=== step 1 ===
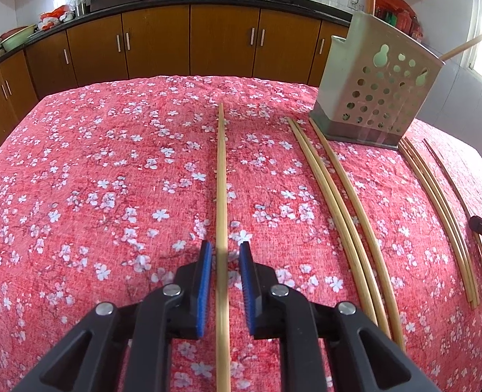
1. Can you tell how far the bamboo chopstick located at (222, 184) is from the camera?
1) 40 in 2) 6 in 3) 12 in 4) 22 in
2) 6 in
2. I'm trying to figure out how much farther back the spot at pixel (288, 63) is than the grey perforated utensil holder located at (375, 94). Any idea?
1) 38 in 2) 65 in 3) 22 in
1) 38 in
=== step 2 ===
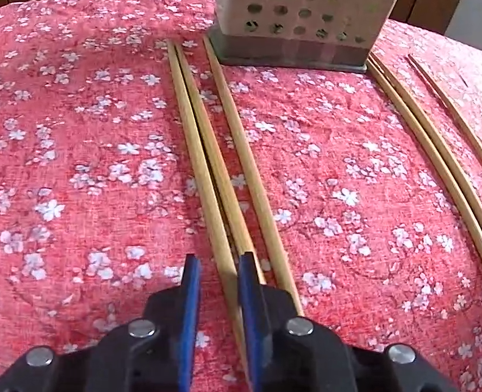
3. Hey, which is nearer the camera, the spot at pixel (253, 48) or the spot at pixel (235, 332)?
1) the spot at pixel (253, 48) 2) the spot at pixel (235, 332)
2) the spot at pixel (235, 332)
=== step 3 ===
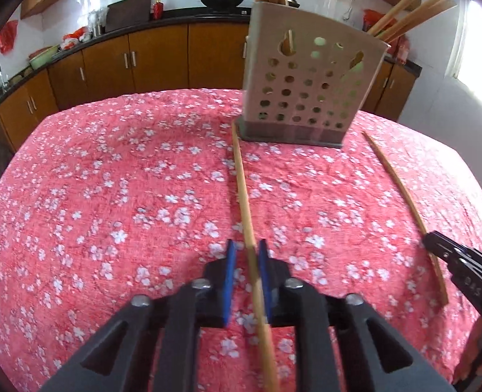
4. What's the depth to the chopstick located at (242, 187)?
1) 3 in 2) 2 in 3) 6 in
3) 6 in
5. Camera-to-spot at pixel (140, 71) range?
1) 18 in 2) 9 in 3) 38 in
3) 38 in
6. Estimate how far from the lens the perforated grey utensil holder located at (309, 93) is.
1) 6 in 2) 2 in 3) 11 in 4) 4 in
1) 6 in
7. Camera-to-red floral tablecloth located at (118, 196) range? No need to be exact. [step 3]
6 in
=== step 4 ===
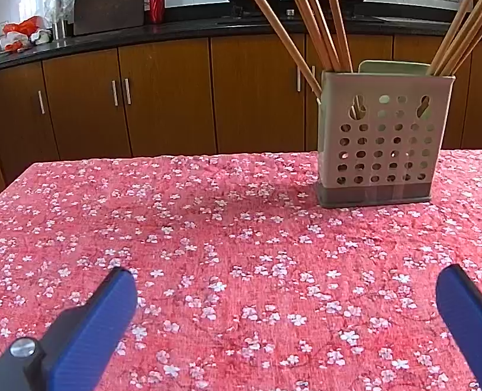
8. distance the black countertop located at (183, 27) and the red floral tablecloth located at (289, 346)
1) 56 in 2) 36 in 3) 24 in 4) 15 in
1) 56 in
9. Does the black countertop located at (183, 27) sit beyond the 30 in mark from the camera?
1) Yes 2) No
1) Yes
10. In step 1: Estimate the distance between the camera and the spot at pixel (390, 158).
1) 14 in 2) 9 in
2) 9 in
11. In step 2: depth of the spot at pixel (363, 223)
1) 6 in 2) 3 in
1) 6 in
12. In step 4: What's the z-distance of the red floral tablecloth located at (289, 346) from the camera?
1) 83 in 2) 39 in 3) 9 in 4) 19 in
3) 9 in
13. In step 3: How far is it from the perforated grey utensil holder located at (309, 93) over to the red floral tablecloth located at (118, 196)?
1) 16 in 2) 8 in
2) 8 in
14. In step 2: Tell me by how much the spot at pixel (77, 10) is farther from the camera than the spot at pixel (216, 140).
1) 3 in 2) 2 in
1) 3 in
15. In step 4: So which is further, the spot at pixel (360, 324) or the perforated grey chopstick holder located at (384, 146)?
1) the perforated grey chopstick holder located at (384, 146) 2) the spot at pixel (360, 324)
1) the perforated grey chopstick holder located at (384, 146)
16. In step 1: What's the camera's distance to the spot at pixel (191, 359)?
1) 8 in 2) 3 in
2) 3 in
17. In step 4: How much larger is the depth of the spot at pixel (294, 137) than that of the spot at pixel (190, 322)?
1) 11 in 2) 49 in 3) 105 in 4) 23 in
2) 49 in
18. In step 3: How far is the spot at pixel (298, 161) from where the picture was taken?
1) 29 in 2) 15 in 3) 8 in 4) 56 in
3) 8 in
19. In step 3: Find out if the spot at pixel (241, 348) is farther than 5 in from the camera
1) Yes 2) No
2) No
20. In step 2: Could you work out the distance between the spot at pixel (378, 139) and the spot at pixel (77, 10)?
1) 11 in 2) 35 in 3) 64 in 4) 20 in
1) 11 in
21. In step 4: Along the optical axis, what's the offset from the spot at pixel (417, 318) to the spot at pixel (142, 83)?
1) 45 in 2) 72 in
1) 45 in
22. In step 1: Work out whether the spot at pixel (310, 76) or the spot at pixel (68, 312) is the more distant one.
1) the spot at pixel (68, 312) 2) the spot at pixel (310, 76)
2) the spot at pixel (310, 76)
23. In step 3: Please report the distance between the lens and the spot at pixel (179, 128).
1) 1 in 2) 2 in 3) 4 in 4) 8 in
4) 8 in
